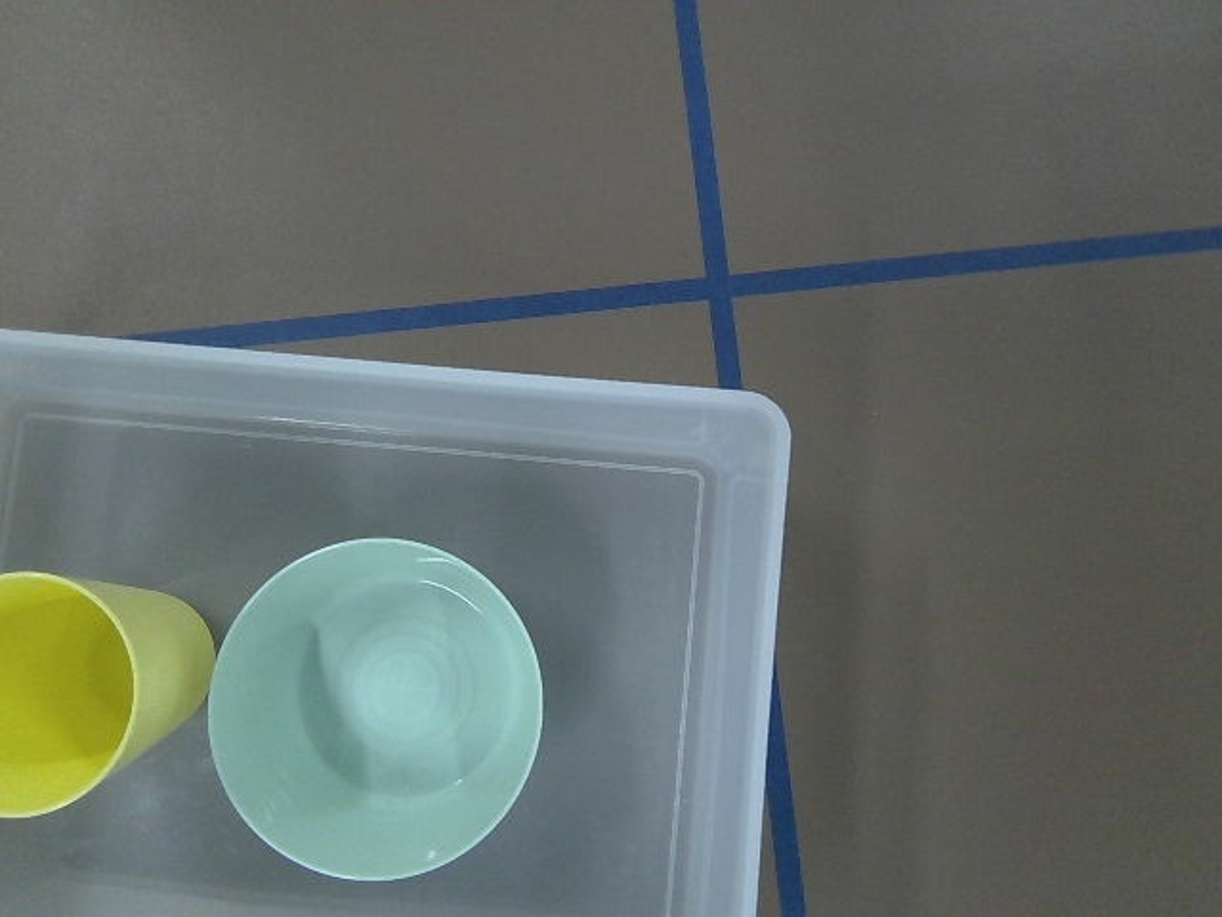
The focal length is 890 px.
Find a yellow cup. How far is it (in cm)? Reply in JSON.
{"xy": [104, 663], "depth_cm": 35.7}
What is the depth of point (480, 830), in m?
0.316
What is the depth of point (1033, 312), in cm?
37.9
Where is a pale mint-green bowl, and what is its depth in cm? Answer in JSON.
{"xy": [375, 705], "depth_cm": 36.4}
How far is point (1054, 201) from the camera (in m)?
0.384
